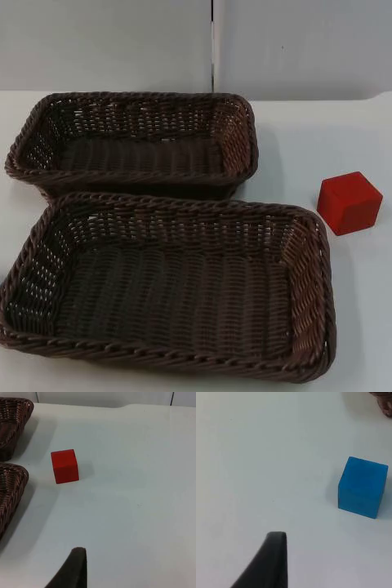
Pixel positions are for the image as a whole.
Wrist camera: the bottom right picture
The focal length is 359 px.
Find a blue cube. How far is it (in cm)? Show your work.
Location: (363, 486)
Opposite edges: (353, 513), (368, 461)
Span in pixels = √((368 - 353)² + (513 - 461)²) = 54 px
True span ≈ 6.7 cm
Depth = focal length × true span / span in pixels = 359 × 6.7 / 54 = 44.5 cm
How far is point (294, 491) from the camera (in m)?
0.473
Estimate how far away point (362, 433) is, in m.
0.530
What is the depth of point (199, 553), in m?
0.428
